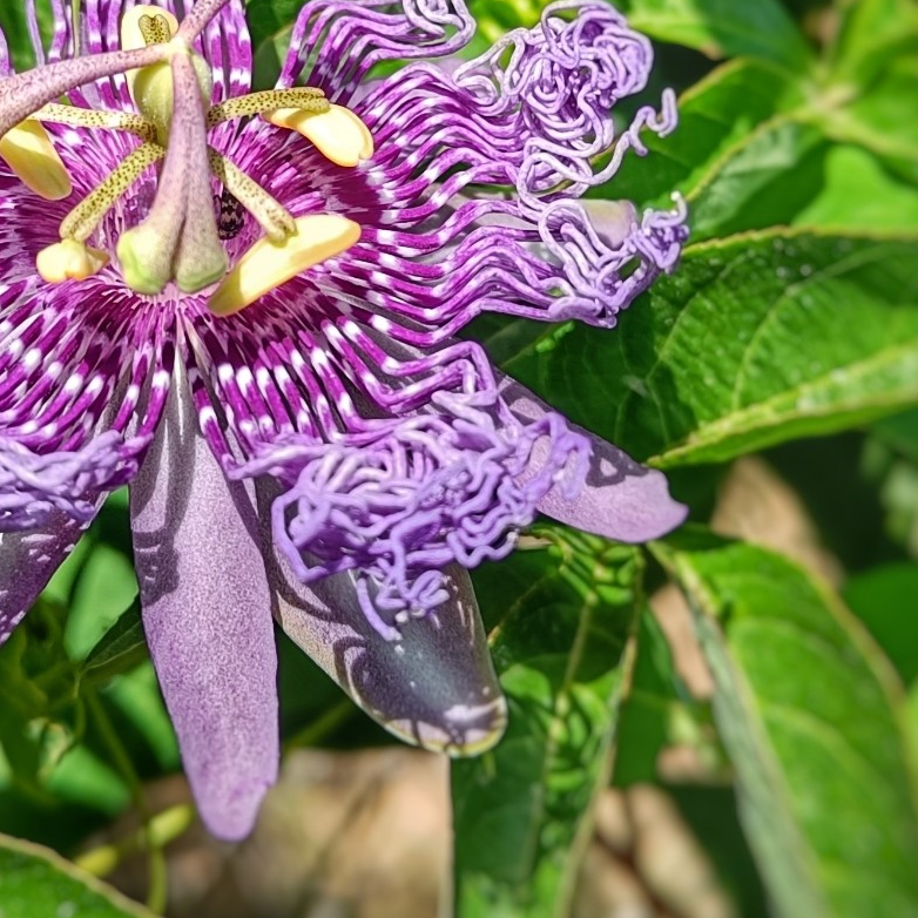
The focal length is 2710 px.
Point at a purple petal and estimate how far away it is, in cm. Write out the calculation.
Location: (209, 618)
Edges: (174, 389), (242, 835)
Size in the image = √((242 - 174)² + (835 - 389)²) = 451 px
Actual size ≈ 3.0 cm
Depth = focal length × actual size / size in the image = 2710 × 3.0 / 451 = 18.0 cm
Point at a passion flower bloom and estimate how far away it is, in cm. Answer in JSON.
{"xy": [171, 292], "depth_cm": 19.8}
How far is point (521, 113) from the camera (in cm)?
18.7
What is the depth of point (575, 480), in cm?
17.7
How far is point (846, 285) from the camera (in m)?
0.189
